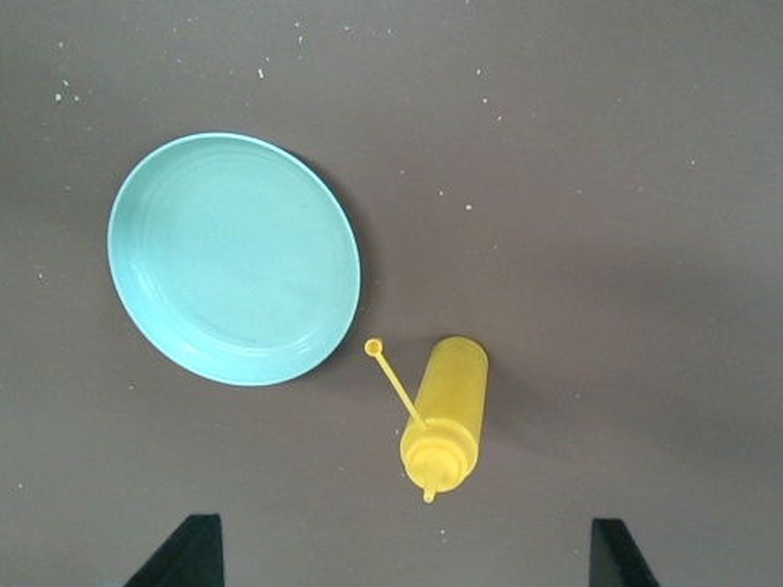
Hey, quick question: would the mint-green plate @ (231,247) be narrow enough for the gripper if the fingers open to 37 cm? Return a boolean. True
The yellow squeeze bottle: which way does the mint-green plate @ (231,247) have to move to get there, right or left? Right
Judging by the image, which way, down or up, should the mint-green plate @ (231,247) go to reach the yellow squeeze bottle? Down
